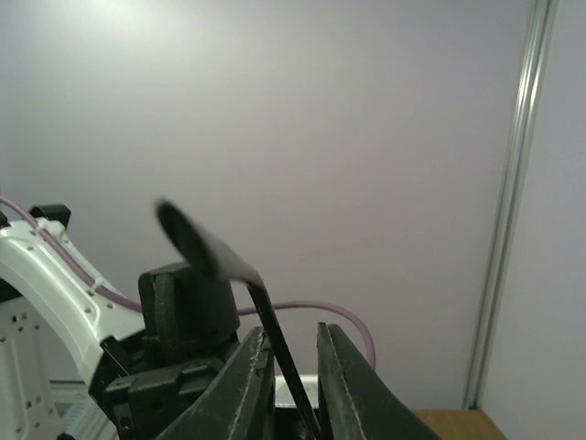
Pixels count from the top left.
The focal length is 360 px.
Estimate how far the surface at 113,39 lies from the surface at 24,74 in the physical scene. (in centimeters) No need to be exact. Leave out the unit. 18
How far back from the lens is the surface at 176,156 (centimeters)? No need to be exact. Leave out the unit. 68
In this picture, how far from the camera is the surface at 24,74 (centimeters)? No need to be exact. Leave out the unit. 65
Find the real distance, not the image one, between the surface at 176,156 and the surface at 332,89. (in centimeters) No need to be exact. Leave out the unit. 32
